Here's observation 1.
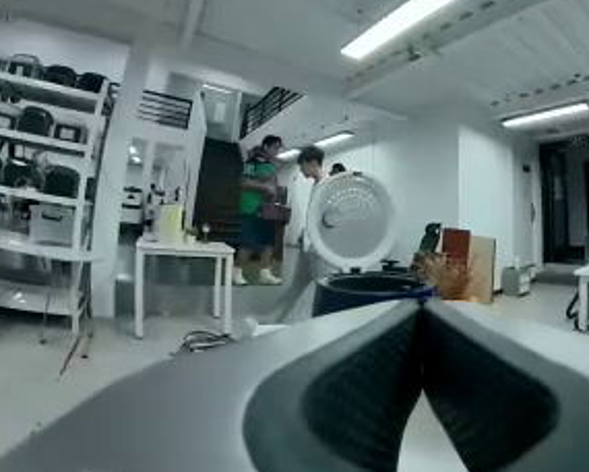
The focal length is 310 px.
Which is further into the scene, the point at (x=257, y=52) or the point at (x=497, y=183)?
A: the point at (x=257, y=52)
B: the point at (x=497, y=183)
B: the point at (x=497, y=183)
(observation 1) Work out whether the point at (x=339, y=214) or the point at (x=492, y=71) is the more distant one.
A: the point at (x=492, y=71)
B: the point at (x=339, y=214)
A: the point at (x=492, y=71)
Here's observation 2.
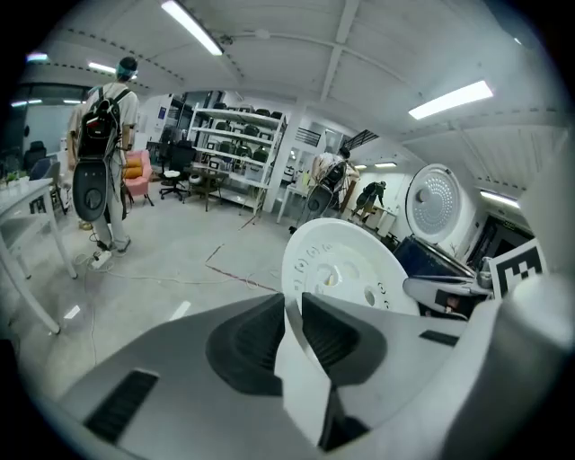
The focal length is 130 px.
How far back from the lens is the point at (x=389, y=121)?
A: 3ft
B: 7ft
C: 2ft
B: 7ft
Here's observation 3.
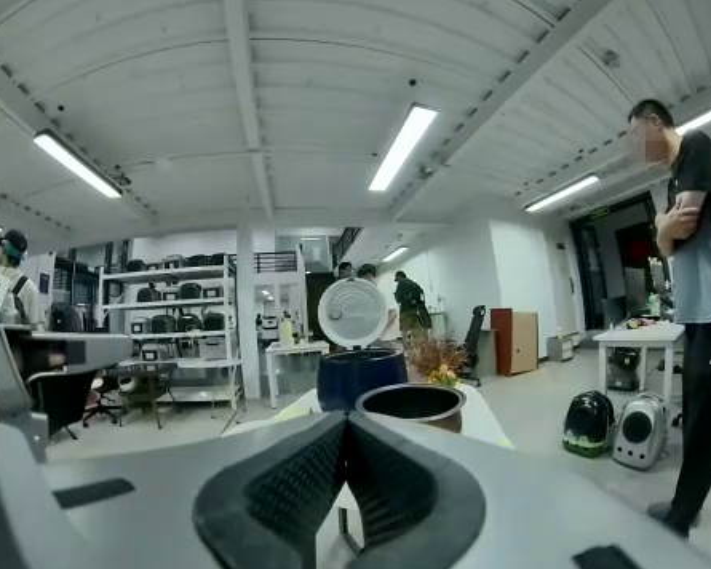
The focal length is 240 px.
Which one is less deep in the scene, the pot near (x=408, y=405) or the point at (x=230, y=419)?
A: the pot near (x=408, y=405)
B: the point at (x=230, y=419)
A: the pot near (x=408, y=405)
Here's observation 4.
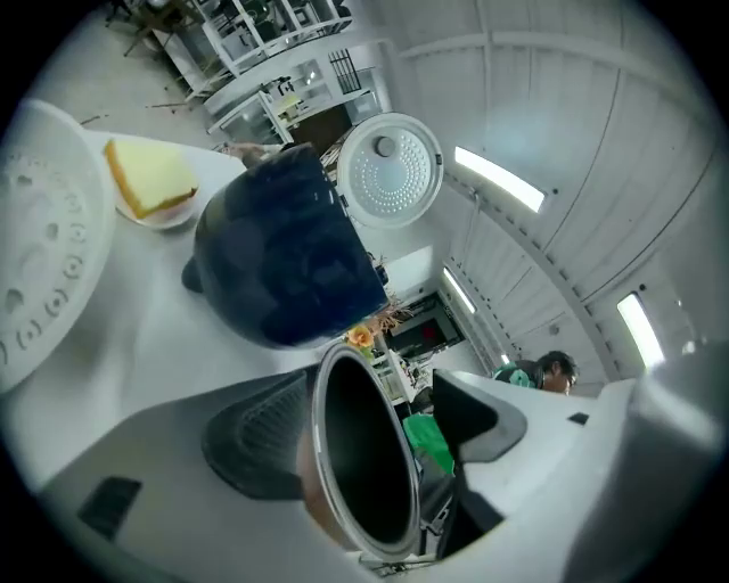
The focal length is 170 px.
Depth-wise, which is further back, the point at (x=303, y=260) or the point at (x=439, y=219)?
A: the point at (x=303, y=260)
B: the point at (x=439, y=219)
B: the point at (x=439, y=219)
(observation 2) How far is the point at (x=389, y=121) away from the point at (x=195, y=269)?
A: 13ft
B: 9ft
A: 13ft
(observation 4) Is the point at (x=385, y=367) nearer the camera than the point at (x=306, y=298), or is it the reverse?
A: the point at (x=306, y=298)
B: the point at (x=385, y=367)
A: the point at (x=306, y=298)
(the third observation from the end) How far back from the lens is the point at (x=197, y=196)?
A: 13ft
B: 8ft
B: 8ft
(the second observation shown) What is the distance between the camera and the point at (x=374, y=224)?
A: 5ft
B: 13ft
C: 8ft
B: 13ft
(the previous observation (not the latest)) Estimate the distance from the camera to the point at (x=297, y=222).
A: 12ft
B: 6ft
A: 12ft
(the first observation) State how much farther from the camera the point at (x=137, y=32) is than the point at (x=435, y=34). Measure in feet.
2ft
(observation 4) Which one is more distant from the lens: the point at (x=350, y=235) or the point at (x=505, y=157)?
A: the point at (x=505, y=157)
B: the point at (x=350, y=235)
A: the point at (x=505, y=157)
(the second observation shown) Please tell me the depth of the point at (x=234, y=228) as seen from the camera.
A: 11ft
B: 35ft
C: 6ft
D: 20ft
C: 6ft
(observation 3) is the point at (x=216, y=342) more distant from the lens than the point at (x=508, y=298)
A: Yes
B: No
B: No
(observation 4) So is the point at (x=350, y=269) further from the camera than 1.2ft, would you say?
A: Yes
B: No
B: No
